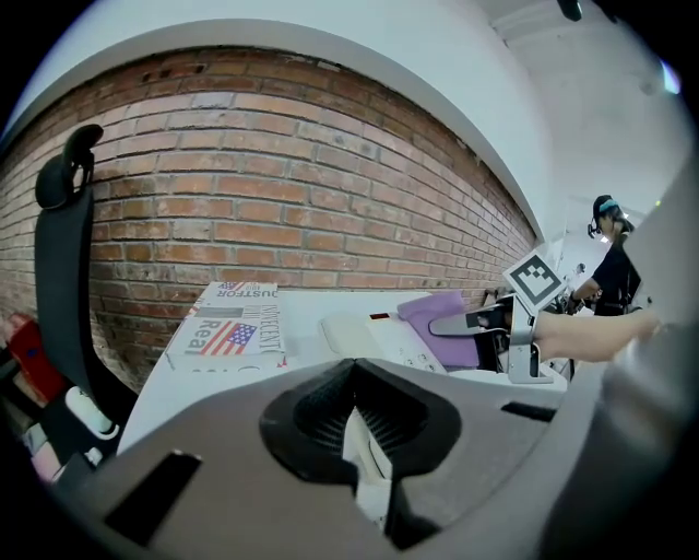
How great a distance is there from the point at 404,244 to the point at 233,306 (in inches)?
21.91

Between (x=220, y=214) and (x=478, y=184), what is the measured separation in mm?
1087

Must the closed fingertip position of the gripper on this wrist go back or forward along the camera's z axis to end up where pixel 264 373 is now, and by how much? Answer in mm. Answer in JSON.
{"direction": "forward", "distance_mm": 91}

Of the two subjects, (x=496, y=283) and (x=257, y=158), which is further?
(x=496, y=283)

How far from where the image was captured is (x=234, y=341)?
199 mm

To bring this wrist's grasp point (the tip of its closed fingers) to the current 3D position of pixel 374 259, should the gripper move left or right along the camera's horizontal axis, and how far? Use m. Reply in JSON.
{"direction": "right", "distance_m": 0.069}

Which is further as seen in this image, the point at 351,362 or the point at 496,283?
the point at 496,283

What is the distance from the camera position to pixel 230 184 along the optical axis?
12.69 inches

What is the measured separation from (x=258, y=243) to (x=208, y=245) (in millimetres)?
137

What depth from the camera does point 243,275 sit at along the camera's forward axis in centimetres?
40.8

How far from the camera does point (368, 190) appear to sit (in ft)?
1.54

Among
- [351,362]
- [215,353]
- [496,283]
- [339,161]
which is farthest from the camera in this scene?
[496,283]

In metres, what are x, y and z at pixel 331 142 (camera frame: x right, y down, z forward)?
(-0.055, -0.375, 0.378)

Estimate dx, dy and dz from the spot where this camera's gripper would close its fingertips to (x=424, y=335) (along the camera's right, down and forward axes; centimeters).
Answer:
(10.7, 3.6, 13.1)

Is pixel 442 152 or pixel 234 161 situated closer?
pixel 234 161

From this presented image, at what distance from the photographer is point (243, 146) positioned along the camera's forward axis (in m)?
0.30

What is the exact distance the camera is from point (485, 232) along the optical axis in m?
0.80

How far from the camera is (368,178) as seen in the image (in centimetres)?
45.4

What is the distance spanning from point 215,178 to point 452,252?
3.055ft

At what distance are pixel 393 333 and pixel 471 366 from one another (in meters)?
0.13

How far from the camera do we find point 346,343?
18.0 centimetres

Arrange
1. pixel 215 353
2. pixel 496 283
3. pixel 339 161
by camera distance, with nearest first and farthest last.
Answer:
pixel 215 353 → pixel 339 161 → pixel 496 283

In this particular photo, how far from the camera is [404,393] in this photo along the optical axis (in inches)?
2.43

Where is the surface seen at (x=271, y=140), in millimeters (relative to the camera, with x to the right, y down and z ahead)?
(-202, -350, 321)

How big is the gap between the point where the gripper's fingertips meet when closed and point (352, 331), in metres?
0.09

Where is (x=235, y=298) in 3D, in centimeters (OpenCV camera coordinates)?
(-24.4, 4.1, 30.5)

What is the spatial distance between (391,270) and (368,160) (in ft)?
1.25
